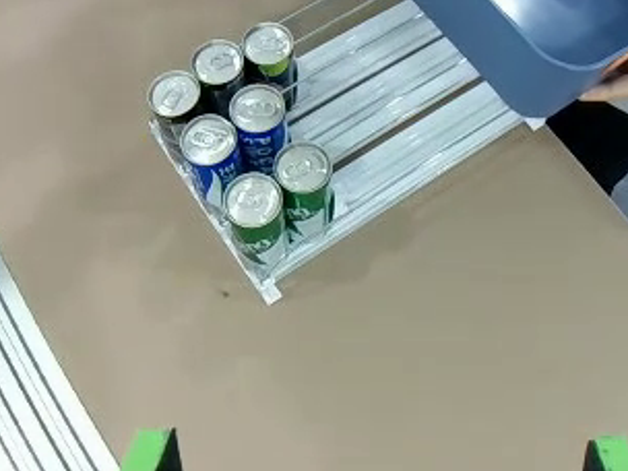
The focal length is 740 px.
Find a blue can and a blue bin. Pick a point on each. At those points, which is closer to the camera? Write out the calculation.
Blue can: pixel (211, 151), depth: about 65.5 cm
Blue bin: pixel (496, 19), depth: about 52.9 cm
Compare the depths: 52.9 < 65.5
Answer: blue bin
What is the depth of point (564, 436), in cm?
72.0
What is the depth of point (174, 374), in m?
0.727
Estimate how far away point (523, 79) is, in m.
0.556
